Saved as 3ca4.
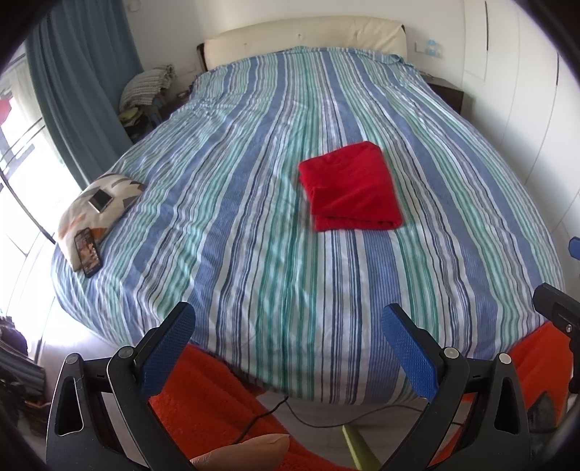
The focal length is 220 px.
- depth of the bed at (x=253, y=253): 41.2 cm
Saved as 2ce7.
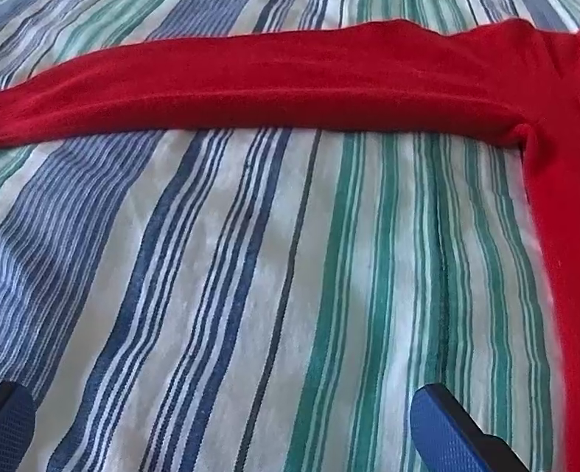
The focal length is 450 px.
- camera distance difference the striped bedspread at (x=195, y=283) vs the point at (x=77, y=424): 3.9 cm
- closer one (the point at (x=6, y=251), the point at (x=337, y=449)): the point at (x=337, y=449)
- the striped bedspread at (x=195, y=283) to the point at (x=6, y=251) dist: 8.4 cm
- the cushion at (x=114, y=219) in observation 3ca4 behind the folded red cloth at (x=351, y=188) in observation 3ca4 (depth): 12.3 cm
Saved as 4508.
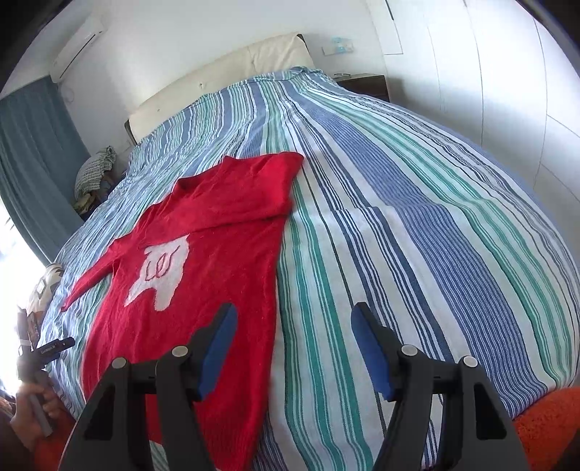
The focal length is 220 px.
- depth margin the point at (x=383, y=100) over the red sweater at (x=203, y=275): 102.8 cm
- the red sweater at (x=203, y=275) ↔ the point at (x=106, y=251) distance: 44.0 cm
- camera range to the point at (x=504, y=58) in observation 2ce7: 28.0 cm
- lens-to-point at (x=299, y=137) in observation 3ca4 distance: 65.5 cm
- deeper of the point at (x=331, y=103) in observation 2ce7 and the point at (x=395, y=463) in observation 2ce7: the point at (x=331, y=103) in observation 2ce7
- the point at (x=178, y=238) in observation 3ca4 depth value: 47.3 cm
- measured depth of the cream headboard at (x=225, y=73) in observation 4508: 118.8 cm
